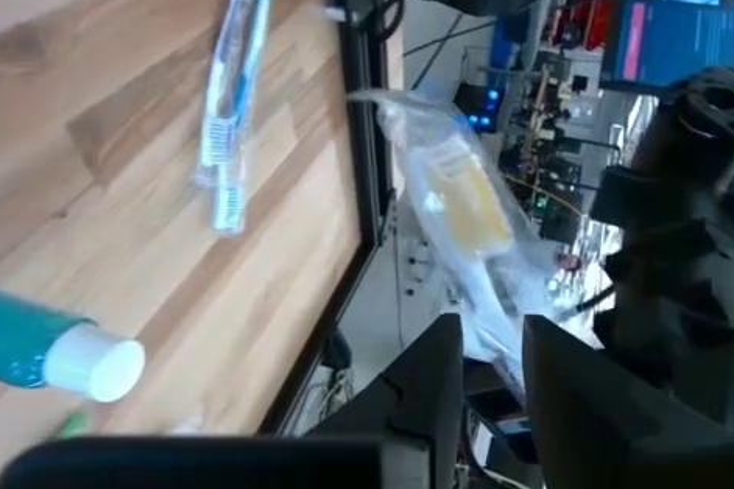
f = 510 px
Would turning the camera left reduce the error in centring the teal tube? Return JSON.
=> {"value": "yes"}
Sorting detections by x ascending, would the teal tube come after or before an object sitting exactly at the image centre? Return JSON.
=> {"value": "before"}
